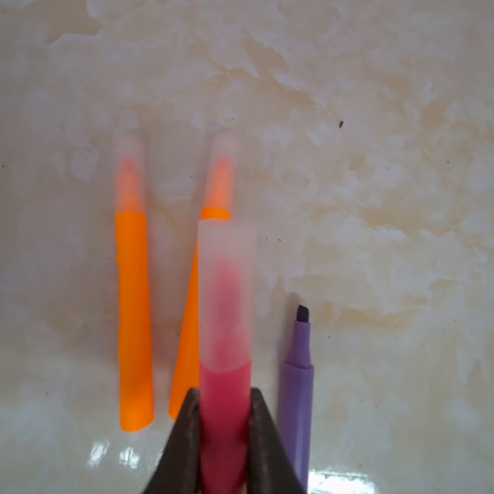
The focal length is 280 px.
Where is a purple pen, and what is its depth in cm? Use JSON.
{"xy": [296, 383], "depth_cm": 13.0}
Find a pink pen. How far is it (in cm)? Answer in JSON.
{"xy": [228, 379], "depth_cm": 7.0}
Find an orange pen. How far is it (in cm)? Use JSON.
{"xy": [134, 352], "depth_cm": 12.7}
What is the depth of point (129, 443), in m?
0.135
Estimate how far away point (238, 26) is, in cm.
15.6
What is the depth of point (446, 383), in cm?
14.4
